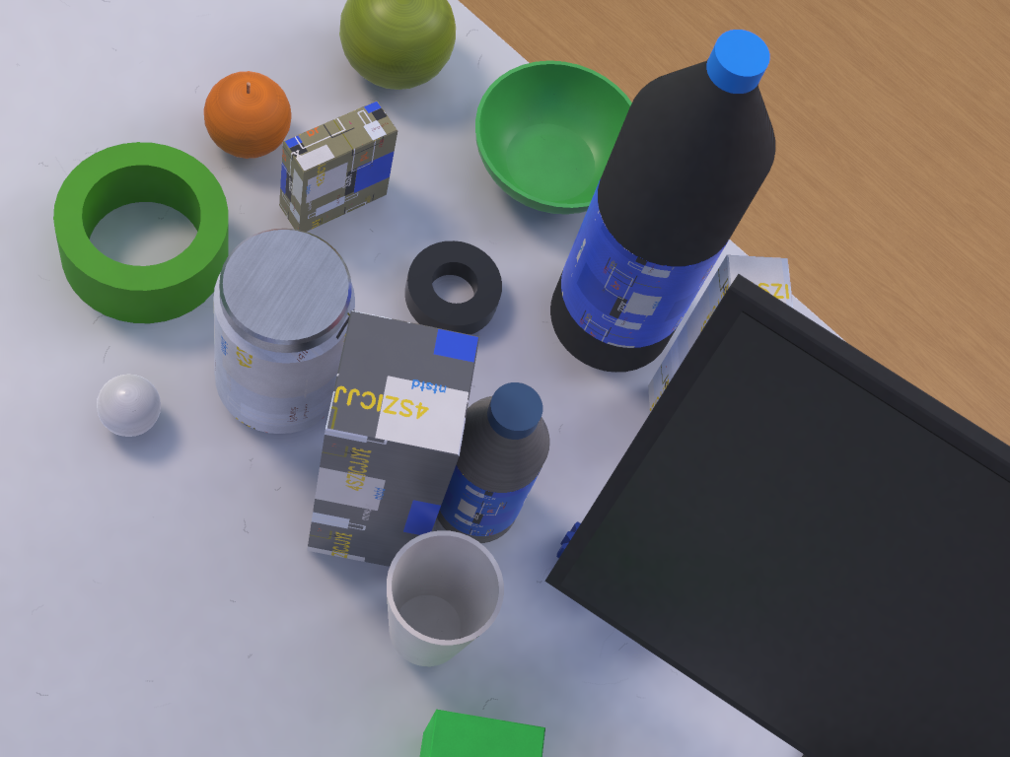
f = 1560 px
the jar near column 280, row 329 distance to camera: 90.5 centimetres
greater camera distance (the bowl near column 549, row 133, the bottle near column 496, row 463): the bowl
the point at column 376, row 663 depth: 97.2 centimetres
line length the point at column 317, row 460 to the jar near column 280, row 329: 14.2 centimetres
